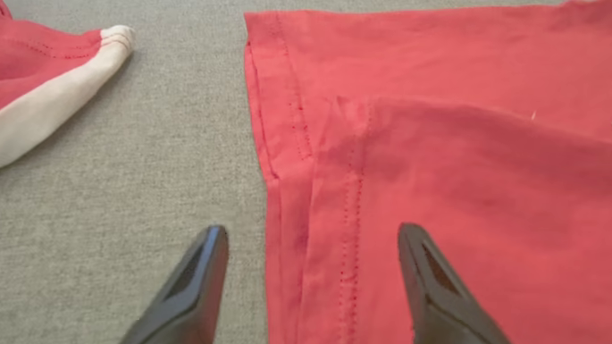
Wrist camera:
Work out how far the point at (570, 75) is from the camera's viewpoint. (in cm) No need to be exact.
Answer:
21 cm
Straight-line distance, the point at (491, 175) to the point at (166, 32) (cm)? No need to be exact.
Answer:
19 cm
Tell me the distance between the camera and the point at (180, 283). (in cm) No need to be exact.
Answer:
8 cm
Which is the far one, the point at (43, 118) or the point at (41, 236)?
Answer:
The point at (43, 118)
